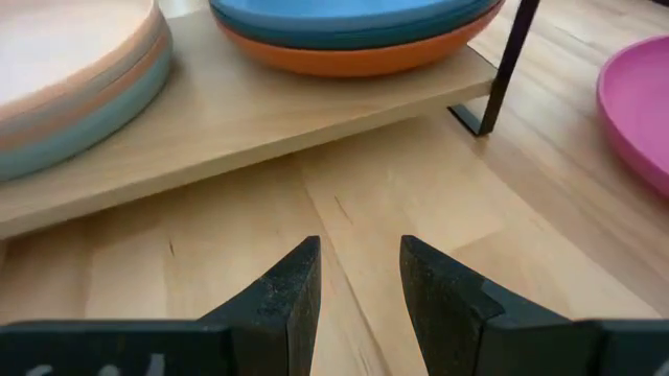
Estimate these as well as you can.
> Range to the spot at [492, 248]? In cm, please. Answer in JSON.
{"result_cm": 17.6}
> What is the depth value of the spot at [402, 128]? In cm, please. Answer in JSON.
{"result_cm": 24.1}
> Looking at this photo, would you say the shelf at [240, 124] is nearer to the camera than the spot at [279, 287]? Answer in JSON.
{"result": false}
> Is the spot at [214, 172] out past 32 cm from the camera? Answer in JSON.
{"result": false}
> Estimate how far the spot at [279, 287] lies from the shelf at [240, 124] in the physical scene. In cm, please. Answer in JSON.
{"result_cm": 14.6}
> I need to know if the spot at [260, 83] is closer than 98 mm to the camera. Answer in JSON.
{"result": false}
